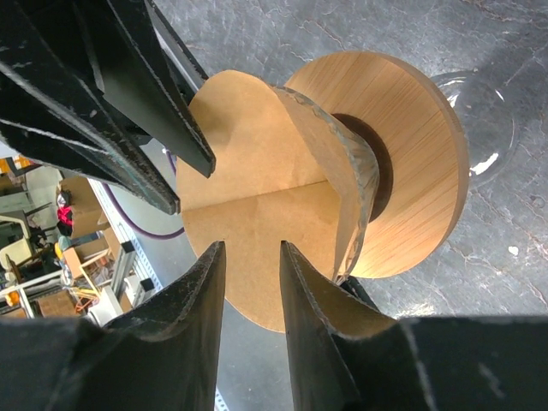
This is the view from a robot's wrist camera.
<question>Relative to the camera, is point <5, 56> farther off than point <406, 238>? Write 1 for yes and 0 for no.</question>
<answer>0</answer>
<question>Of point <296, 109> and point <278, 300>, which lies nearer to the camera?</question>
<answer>point <296, 109></answer>
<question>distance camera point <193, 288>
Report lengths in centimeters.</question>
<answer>9.5 centimetres</answer>
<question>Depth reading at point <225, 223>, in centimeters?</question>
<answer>19.3 centimetres</answer>
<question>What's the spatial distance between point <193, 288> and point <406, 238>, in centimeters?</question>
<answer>12.0 centimetres</answer>
